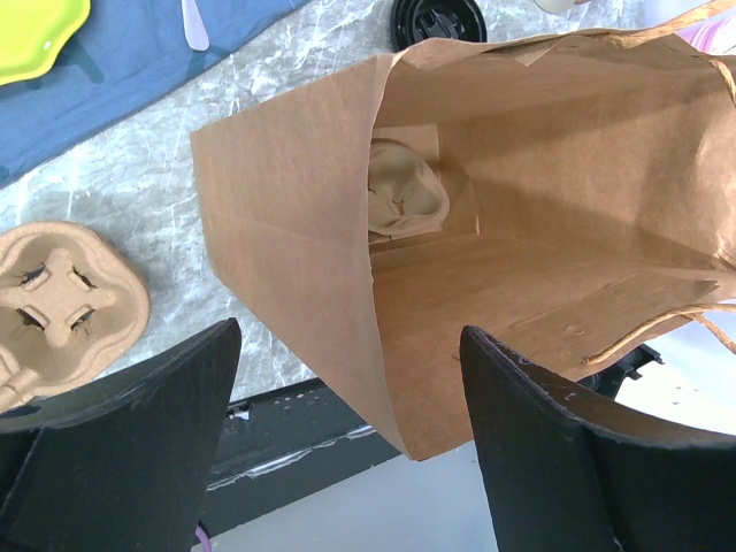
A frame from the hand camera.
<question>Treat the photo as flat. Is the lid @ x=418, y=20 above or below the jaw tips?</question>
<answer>above</answer>
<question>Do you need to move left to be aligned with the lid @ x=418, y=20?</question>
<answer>nope</answer>
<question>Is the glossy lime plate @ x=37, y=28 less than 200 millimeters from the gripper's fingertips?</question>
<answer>nope</answer>
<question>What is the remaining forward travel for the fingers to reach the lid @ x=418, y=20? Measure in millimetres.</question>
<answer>388</answer>
